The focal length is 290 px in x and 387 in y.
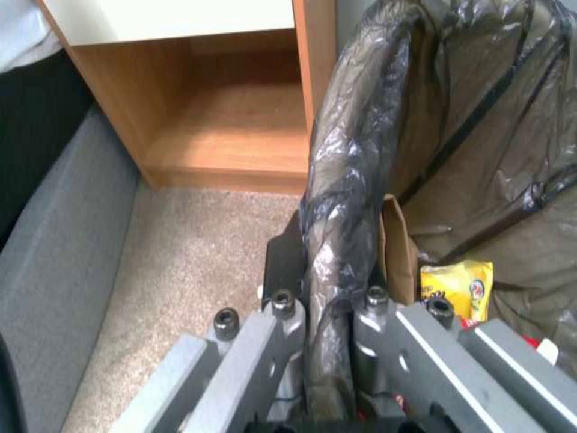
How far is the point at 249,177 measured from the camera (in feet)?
2.00

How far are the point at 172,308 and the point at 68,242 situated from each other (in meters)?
0.19

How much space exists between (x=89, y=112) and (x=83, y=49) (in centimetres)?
8.8

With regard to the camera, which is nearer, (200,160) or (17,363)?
(17,363)

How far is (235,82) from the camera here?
708 mm

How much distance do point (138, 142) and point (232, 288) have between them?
1.040 feet

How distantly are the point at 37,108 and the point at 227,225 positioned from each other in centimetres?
33.9

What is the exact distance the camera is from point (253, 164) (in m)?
0.59

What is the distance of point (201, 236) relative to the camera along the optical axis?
24.66 inches

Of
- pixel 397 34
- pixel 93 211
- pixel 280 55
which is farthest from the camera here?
pixel 280 55

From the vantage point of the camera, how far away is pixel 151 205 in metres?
0.68

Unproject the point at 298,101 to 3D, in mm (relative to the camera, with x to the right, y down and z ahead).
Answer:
(20, -193, 645)

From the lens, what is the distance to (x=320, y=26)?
43.0cm

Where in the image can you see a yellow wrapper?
(460, 280)

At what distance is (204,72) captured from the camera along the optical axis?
74.3 cm

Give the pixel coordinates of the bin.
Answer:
(481,119)

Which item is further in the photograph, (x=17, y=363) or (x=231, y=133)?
(x=231, y=133)

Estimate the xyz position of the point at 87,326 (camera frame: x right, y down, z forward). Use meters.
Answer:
(-0.371, 0.148, 0.540)

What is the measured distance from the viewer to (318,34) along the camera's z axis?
41.9cm

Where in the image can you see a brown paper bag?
(396,246)
